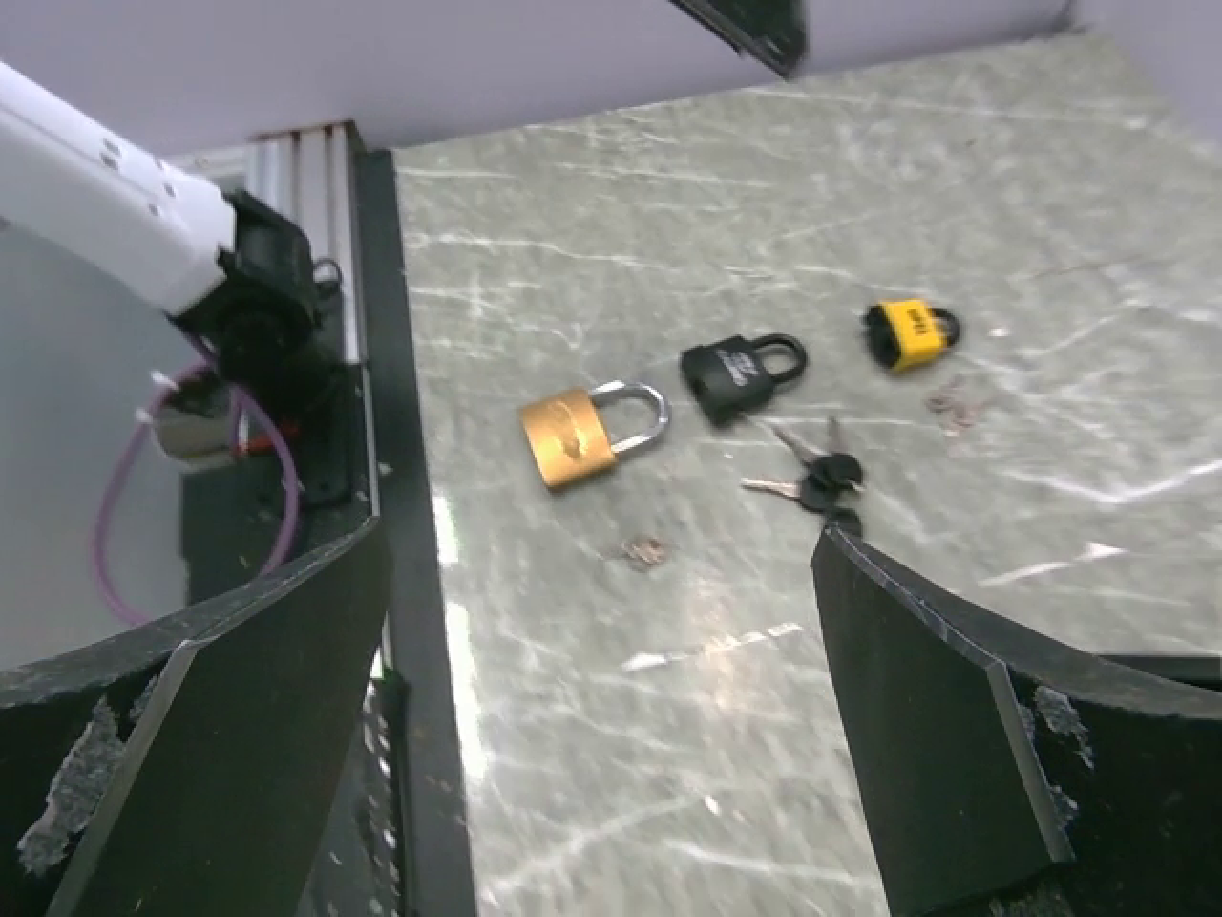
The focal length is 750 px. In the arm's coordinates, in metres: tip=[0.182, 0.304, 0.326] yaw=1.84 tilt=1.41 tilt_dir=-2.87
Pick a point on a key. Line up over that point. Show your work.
Key: pixel (808, 495)
Where the gripper would land: (642, 772)
Gap right in the picture ≈ 0.112 m
Gap up in the picture ≈ 0.168 m
Picture right, in the arm's axes = (cos(yaw), sin(yaw)) = (cos(1.84), sin(1.84)) = (-0.266, 0.964)
Picture up, in the arm's axes = (-sin(yaw), cos(yaw)) = (-0.964, -0.266)
Move = gap right × picture right + gap up × picture up = 0.112 × (-0.266, 0.964) + 0.168 × (-0.964, -0.266) = (-0.192, 0.063) m
Target = tip + move = (0.182, 0.304) + (-0.192, 0.063) = (-0.010, 0.367) m
Length of the move = √((-0.192)² + 0.063²) = 0.202 m
Lined up to begin with (within 0.02 m)? 0.202 ≥ 0.02, so no
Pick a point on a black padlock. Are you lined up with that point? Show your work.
Black padlock: pixel (728, 377)
Where the gripper would land: (642, 772)
Gap right in the picture ≈ 0.062 m
Gap up in the picture ≈ 0.248 m
Picture right, in the arm's axes = (cos(yaw), sin(yaw)) = (cos(1.84), sin(1.84)) = (-0.266, 0.964)
Picture up, in the arm's axes = (-sin(yaw), cos(yaw)) = (-0.964, -0.266)
Move = gap right × picture right + gap up × picture up = 0.062 × (-0.266, 0.964) + 0.248 × (-0.964, -0.266) = (-0.256, -0.006) m
Target = tip + move = (0.182, 0.304) + (-0.256, -0.006) = (-0.074, 0.298) m
Length of the move = √((-0.256)² + (-0.006)²) = 0.256 m
Lined up (within 0.02 m)? 0.256 ≥ 0.02, so no
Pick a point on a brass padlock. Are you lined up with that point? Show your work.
Brass padlock: pixel (569, 444)
Where the gripper would land: (642, 772)
Gap right in the picture ≈ -0.046 m
Gap up in the picture ≈ 0.202 m
Picture right, in the arm's axes = (cos(yaw), sin(yaw)) = (cos(1.84), sin(1.84)) = (-0.266, 0.964)
Picture up, in the arm's axes = (-sin(yaw), cos(yaw)) = (-0.964, -0.266)
Move = gap right × picture right + gap up × picture up = -0.046 × (-0.266, 0.964) + 0.202 × (-0.964, -0.266) = (-0.182, -0.098) m
Target = tip + move = (0.182, 0.304) + (-0.182, -0.098) = (0.000, 0.206) m
Length of the move = √((-0.182)² + (-0.098)²) = 0.207 m
Lined up (within 0.02 m)? 0.207 ≥ 0.02, so no
